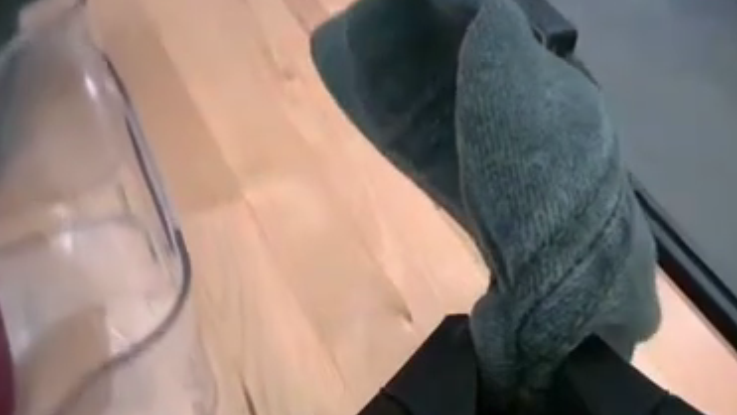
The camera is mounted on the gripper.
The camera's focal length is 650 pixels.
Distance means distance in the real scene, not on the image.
Prompt: How long would a straight line from the spot at pixel 302,384 to the spot at pixel 690,380 be? A rough figure will do.
Response: 20 centimeters

Prompt: Determine the distance from the spot at pixel 100,322 to the spot at pixel 6,211. A rough figure will do.
Response: 9 centimeters

Prompt: In terms of distance from the camera, does the spot at pixel 6,211 exceed the spot at pixel 302,384? (yes/no)
Response: yes

Prompt: Is the spot at pixel 666,159 more remote from the camera than the spot at pixel 690,380? (yes/no)
Response: yes

Prompt: Work out how far the spot at pixel 136,18 is from the camera's viewpoint. A rough figure will do.
Response: 49 centimeters

Prompt: Find the distance between the spot at pixel 434,320 and the camera. A rough figure will do.
Response: 33 centimeters

Prompt: How far off is the spot at pixel 100,322 from whoever took this picture? A rough figure will do.
Response: 33 centimeters

